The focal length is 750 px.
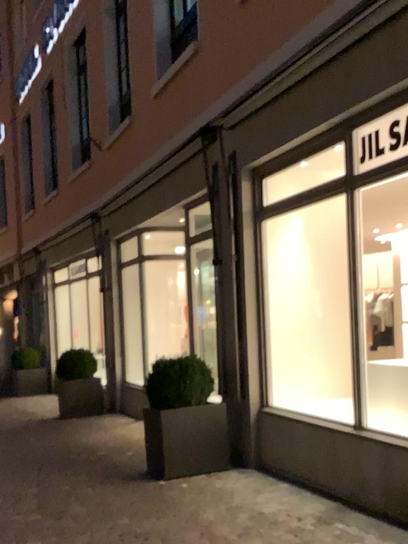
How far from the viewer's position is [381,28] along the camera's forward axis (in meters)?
4.44

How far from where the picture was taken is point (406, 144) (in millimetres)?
4527

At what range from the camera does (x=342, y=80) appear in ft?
16.1

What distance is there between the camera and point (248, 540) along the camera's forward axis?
421 cm
